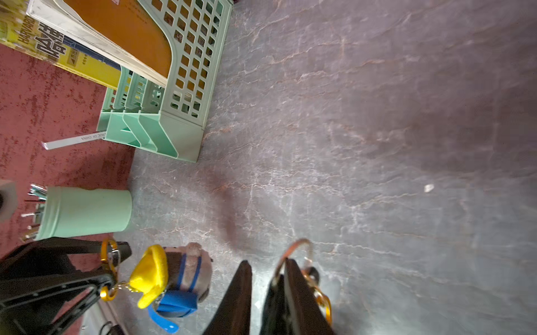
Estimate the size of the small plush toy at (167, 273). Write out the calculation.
Real span ≈ 7.8 cm
Opposite edges: (144, 253), (198, 302)
Span in pixels = √((198 − 144)² + (302 − 253)²) = 73 px
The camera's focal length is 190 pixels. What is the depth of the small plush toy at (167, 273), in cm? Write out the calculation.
Depth = focal length × real span ÷ span in pixels = 190 × 7.8 ÷ 73 = 20.3 cm
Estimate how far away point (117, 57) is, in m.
0.277
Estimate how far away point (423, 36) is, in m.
0.200
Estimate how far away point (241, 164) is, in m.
0.315
